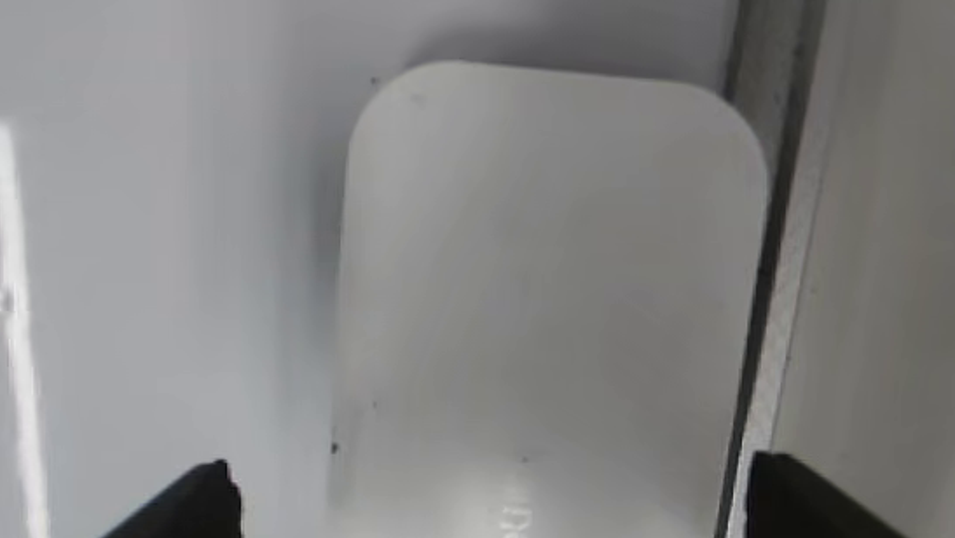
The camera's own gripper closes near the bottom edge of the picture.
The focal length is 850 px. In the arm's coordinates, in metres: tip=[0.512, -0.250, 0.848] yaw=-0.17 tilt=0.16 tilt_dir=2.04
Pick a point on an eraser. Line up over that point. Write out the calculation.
Eraser: pixel (536, 455)
Where the gripper would land: (497, 457)
Error right in the picture ≈ 0.006 m
Error up in the picture ≈ 0.001 m
Picture right, in the arm's axes = (cos(yaw), sin(yaw)) = (cos(-0.17), sin(-0.17)) = (0.986, -0.169)
Picture up, in the arm's axes = (-sin(yaw), cos(yaw)) = (0.169, 0.986)
Move = error right * picture right + error up * picture up = 0.006 * (0.986, -0.169) + 0.001 * (0.169, 0.986) = (0.006, 0.000) m
New position = tip + move = (0.512, -0.250) + (0.006, 0.000) = (0.518, -0.250) m
Length of the move = sqrt(0.006^2 + 0.000^2) = 0.006 m
Lined up already (within 0.02 m)? 0.006 < 0.02, so yes
